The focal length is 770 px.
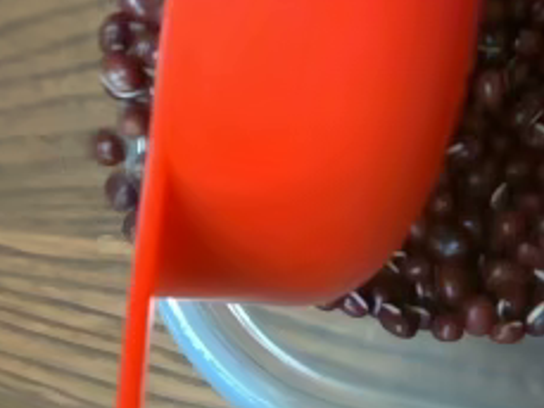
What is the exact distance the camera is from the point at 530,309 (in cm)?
14.3

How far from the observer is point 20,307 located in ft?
0.797

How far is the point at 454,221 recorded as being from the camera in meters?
0.146

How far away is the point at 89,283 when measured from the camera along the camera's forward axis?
22.9 centimetres

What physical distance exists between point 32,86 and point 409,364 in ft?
0.451

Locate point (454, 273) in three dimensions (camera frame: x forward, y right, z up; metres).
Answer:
(0.146, 0.032, -0.013)

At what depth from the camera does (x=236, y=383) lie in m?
0.202

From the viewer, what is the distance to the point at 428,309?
0.150 m

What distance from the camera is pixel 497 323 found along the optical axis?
146 mm

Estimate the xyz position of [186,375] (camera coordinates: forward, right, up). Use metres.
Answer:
(0.215, -0.024, -0.049)

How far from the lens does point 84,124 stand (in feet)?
0.738

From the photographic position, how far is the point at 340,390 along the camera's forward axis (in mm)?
195

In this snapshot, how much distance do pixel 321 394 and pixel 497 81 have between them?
9.1 cm

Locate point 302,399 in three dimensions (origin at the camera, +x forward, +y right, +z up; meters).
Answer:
(0.199, 0.007, -0.050)
